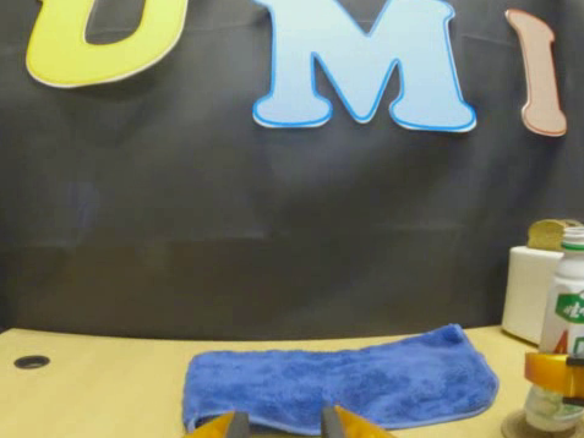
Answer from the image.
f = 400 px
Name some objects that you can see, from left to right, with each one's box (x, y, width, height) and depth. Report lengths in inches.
- blue towel: [184, 324, 314, 112], 16.4 in
- orange letter: [506, 9, 61, 127], 25.4 in

